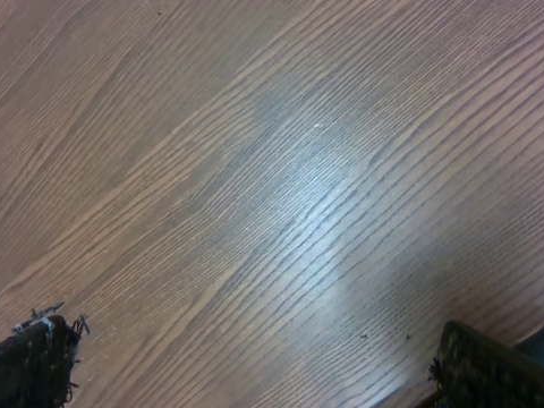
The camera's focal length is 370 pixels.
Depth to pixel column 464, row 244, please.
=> 13.0 in
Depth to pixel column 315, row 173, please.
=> 14.5 in
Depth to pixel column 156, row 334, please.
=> 15.8 in
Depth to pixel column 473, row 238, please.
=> 12.9 in
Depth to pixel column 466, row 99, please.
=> 13.3 in
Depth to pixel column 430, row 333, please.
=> 13.1 in
